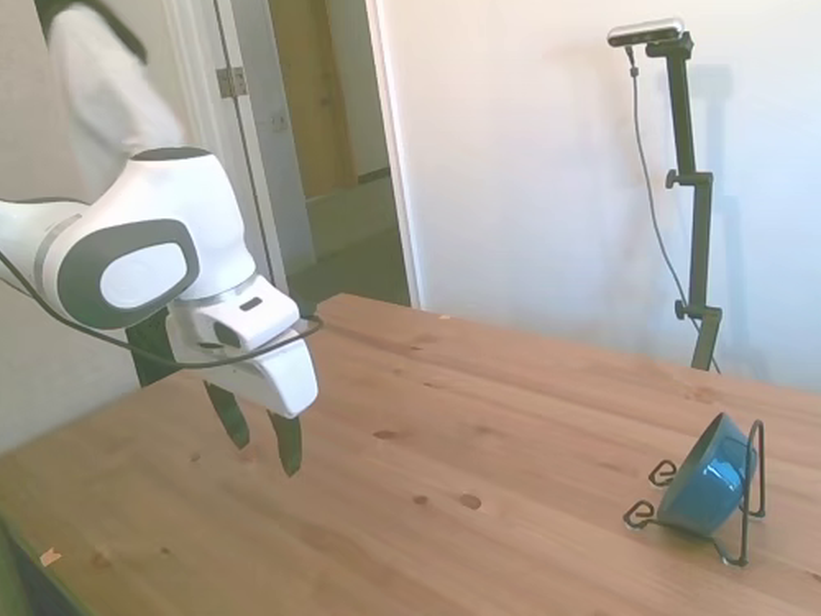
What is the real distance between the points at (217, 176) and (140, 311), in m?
0.14
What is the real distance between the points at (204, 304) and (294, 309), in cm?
8.2
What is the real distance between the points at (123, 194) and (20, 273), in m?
0.12
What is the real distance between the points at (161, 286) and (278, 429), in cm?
20.3
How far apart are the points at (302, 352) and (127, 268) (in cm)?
17.6
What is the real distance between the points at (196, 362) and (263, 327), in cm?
15.6
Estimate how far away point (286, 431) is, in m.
0.65
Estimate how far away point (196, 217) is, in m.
0.57
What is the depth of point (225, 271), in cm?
59.7
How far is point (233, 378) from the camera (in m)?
0.65
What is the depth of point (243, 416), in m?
0.73
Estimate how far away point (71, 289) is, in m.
0.50
